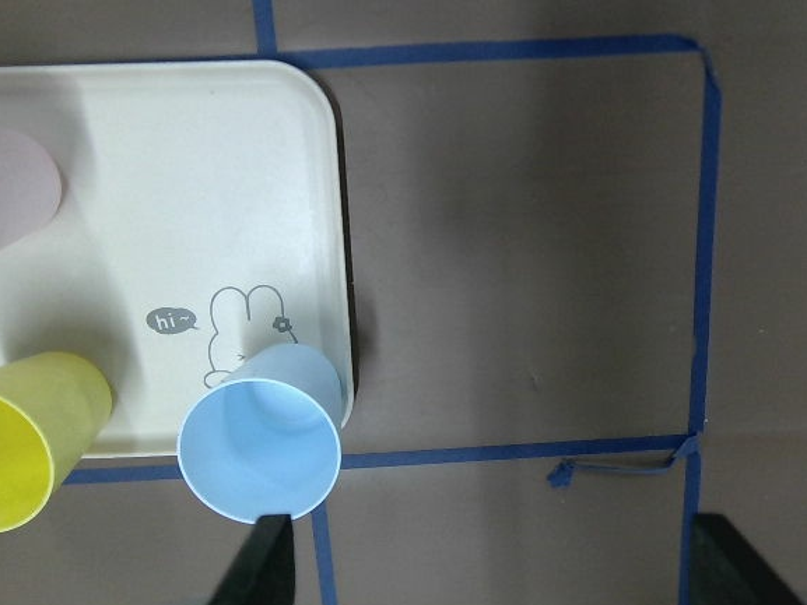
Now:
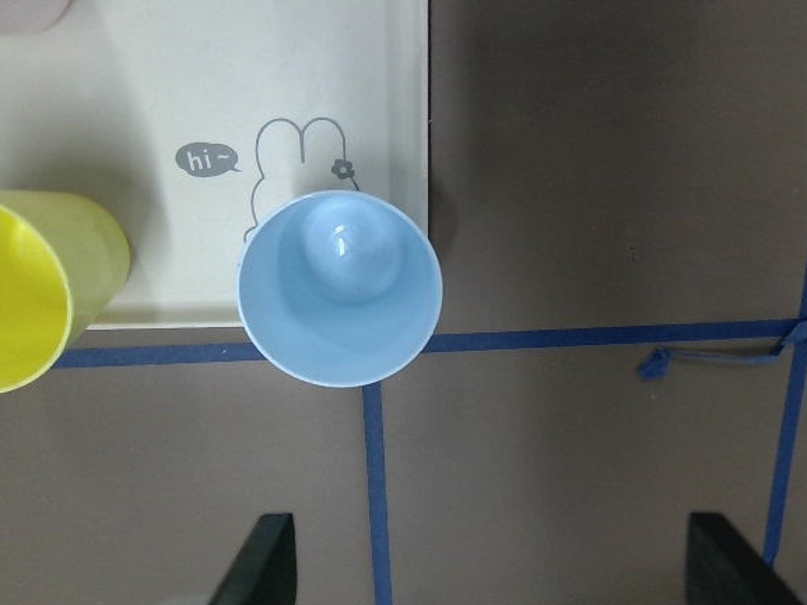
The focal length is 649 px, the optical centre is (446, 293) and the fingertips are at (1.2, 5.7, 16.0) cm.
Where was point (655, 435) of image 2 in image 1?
[566, 535]
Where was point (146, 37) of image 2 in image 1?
[119, 228]
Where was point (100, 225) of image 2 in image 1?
[83, 381]
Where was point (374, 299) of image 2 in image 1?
[310, 430]
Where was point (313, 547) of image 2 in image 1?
out of view
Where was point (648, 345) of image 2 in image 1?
[554, 459]
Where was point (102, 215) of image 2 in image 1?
[87, 368]
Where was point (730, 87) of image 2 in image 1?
[607, 247]
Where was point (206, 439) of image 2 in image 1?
[181, 542]
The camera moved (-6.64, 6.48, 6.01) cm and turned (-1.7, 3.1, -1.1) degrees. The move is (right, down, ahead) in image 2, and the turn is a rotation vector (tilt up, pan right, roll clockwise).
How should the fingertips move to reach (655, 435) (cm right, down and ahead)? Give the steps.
In image 1: (566, 535)
Lens distortion: small
Without the rotation = (566, 535) rotated by (1.7, -3.1, 1.1) degrees = (525, 513)
Parallax in x = 525 - 655 = -130 px
Pixels from centre = 525 - 446 = 79 px
Depth = (focal length * move right - pixels from centre * move ahead) / parallax = (649 * (-6.64) - 79 * 6.01) / (-130) = (-4309.36 - 474.79) / (-130) = -4784.15 / (-130) = 36.8 cm
Right of the camera = (x - centre x) * depth / focal length = (655 - 446) * 36.8 / 649 = 11.9 cm
Down from the camera = (y - centre y) * depth / focal length = (435 - 293) * 36.8 / 649 = 8.1 cm
From the fingertips = (right, down, depth) - fingertips = (11.9, 8.1, 36.8) - (1.2, 5.7, 16.0) = (10.7, 2.4, 20.8) cm
Between the fingers? no
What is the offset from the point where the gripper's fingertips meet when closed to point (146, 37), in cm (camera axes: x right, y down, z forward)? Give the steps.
In image 1: (119, 228)
Lens distortion: small
Without the rotation = (119, 228) rotated by (1.7, -3.1, 1.1) degrees = (74, 199)
Parallax in y = 199 - 37 = 162 px
Pixels from centre = 199 - 293 = -94 px
Depth = (focal length * move down - pixels from centre * move ahead) / parallax = (649 * 6.48 - (-94) * 6.01) / 162 = (4205.52 - (-564.94)) / 162 = 4770.46 / 162 = 29.4 cm
Right of the camera = (x - centre x) * depth / focal length = (146 - 446) * 29.4 / 649 = -13.6 cm
Down from the camera = (y - centre y) * depth / focal length = (37 - 293) * 29.4 / 649 = -11.6 cm
From the fingertips = (right, down, depth) - fingertips = (-13.6, -11.6, 29.4) - (1.2, 5.7, 16.0) = (-14.8, -17.3, 13.4) cm
Between the fingers? no
